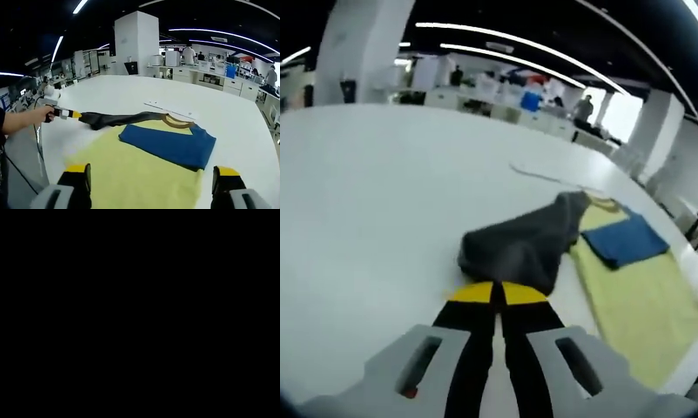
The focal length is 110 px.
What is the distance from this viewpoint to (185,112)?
0.481 m

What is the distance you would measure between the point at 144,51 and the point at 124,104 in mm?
2675

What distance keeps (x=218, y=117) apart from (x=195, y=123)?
0.153m

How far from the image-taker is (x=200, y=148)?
26.5cm

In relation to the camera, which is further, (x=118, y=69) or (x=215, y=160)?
(x=118, y=69)

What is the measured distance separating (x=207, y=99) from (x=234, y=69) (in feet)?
6.084

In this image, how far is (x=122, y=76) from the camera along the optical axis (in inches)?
61.62

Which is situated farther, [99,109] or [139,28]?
[139,28]

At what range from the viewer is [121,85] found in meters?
1.011

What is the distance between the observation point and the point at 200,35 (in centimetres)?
459.7

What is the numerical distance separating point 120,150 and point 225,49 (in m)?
7.528

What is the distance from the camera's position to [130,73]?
2791 millimetres

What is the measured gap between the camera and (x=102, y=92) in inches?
35.33

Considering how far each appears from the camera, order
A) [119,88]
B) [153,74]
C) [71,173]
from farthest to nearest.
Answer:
1. [153,74]
2. [119,88]
3. [71,173]

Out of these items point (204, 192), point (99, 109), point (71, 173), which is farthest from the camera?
point (99, 109)

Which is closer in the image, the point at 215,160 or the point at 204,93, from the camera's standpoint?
the point at 215,160

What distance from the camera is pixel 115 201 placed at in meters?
0.159

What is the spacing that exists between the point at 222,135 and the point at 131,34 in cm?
318.2

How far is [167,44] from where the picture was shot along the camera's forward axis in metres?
6.155

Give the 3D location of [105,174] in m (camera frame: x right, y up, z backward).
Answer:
(-0.095, -0.180, -0.227)

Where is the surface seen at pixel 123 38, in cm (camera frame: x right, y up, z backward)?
(-53.4, 203.2, -280.0)

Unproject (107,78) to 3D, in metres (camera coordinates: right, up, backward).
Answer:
(-0.475, 0.376, -1.482)

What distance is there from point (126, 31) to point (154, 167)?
133.71 inches
